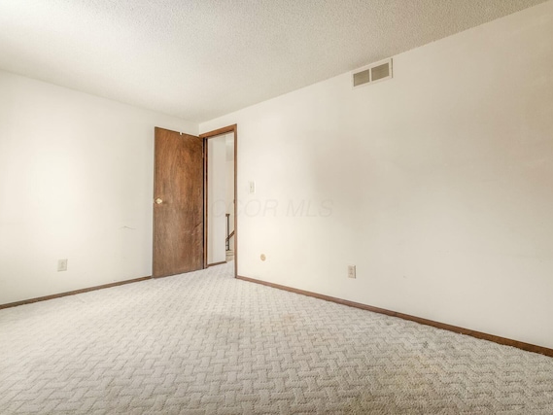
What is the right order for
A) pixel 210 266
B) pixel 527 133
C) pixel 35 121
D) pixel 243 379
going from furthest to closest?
pixel 210 266 > pixel 35 121 > pixel 527 133 > pixel 243 379

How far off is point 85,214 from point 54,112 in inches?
46.7

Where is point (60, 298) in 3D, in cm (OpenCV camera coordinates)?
(-238, 100, 274)

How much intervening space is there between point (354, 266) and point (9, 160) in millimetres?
3629

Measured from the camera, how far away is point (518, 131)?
182 centimetres

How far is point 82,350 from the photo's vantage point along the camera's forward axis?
171 cm

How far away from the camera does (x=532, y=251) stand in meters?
1.76

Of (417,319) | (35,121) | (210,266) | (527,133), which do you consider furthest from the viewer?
(210,266)

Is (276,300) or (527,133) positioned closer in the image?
(527,133)

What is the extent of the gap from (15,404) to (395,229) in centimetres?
269

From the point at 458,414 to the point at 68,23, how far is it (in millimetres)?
3406

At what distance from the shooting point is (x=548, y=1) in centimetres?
176

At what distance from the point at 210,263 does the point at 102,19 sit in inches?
136

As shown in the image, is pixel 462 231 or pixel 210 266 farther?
pixel 210 266

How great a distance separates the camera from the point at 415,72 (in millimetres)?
2247

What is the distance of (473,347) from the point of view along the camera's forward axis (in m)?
1.78

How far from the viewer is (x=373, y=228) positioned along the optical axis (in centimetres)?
243

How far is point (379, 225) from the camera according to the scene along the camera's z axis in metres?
2.40

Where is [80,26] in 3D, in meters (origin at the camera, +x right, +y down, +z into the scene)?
(-1.50, -1.38, 1.90)

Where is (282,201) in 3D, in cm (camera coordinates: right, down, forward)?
(7, -7, 316)

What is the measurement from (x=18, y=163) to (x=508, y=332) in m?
4.55

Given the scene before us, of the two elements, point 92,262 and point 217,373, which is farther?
point 92,262

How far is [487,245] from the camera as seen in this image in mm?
1910
